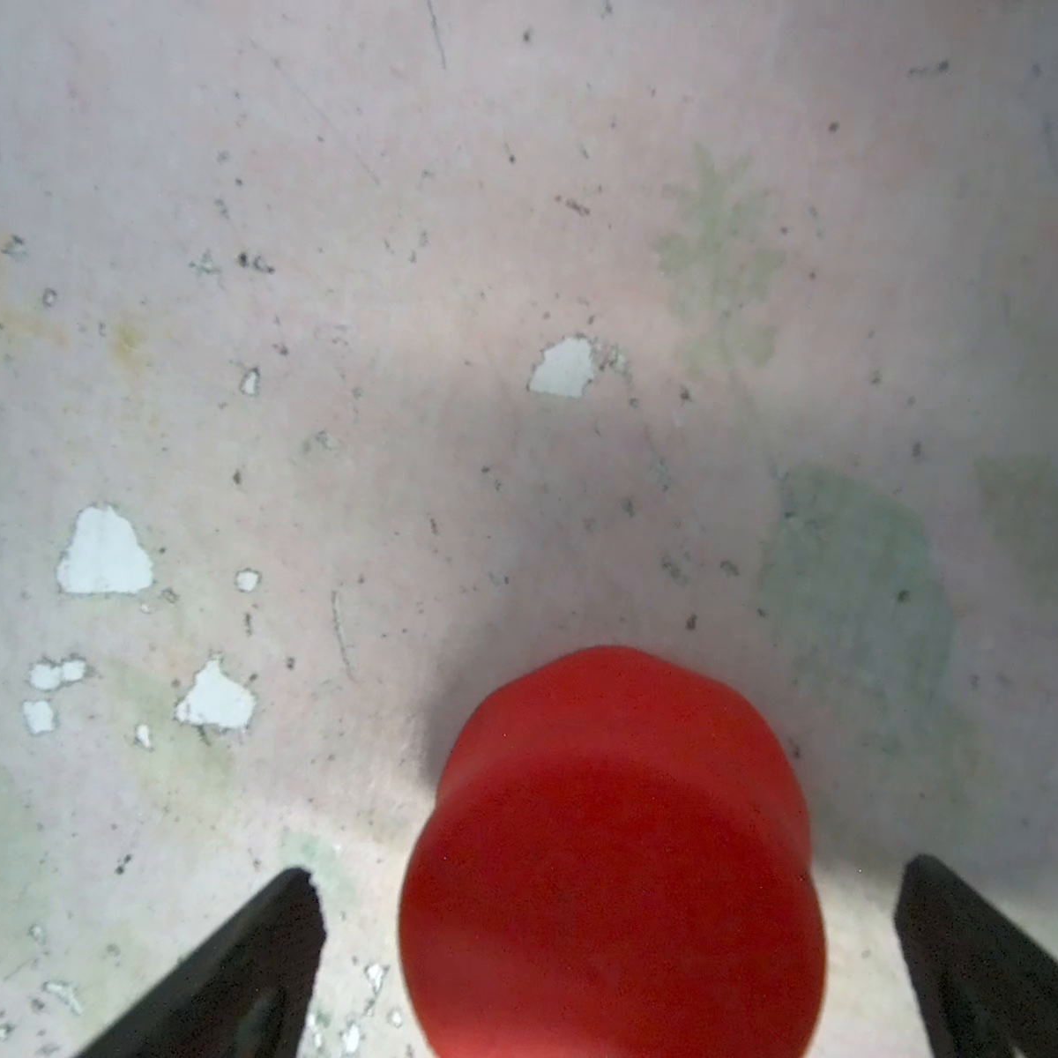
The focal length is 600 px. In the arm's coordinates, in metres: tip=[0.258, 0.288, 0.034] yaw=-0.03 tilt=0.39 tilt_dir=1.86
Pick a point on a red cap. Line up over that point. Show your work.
Red cap: pixel (612, 871)
Where the gripper would land: (597, 888)
Error right in the image ~ 0.004 m
Error up in the image ~ 0.013 m
Image right, in the arm's axes = (cos(yaw), sin(yaw)) = (cos(-0.03), sin(-0.03)) = (1.000, -0.030)
Image up, in the arm's axes = (-sin(yaw), cos(yaw)) = (0.030, 1.000)
Move = error right * image right + error up * image up = 0.004 * (1.000, -0.030) + 0.013 * (0.030, 1.000) = (0.004, 0.013) m
Target = tip + move = (0.258, 0.288) + (0.004, 0.013) = (0.262, 0.301) m
Length of the move = sqrt(0.004**2 + 0.013**2) = 0.014 m
Lined up before moving (within 0.02 m)? 0.014 < 0.02, so yes
